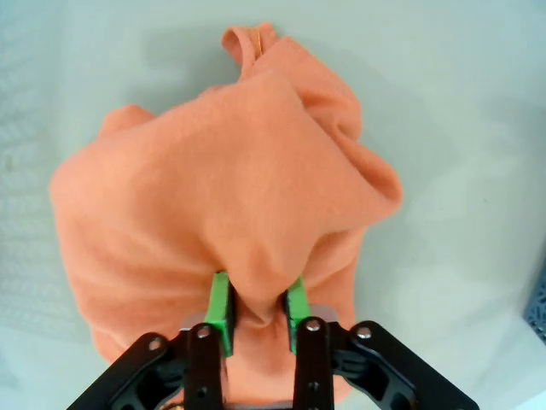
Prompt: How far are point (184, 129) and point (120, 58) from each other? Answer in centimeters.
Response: 9.4 cm

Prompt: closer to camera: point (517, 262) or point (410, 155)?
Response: point (410, 155)

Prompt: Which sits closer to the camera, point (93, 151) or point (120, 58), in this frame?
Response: point (93, 151)

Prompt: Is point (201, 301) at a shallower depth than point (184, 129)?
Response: no

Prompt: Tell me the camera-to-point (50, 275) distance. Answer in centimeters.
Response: 19.4 cm

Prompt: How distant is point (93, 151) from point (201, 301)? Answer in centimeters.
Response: 8.3 cm

